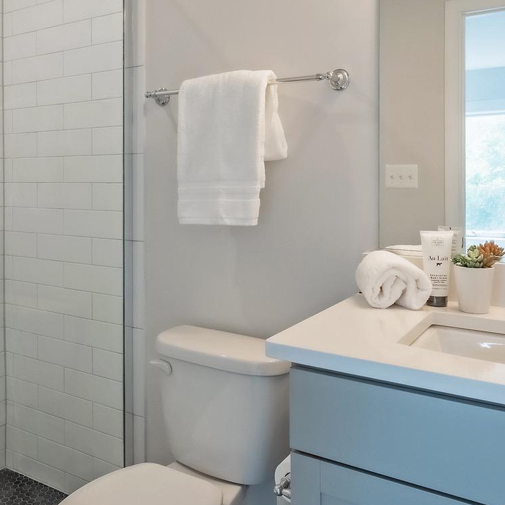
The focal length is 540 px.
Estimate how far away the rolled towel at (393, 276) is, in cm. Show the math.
Opposite edges: (355, 279), (430, 279)
Physical span ~ 18.8 cm
Apparent span = 430 - 355 = 75 px
Distance = focal length * physical span / apparent span = 540 * 18.8 / 75 = 135.4 cm
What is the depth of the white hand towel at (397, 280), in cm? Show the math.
Opposite edges: (355, 280), (430, 280)
Physical span ~ 18.8 cm
Apparent span = 430 - 355 = 75 px
Distance = focal length * physical span / apparent span = 540 * 18.8 / 75 = 135.4 cm
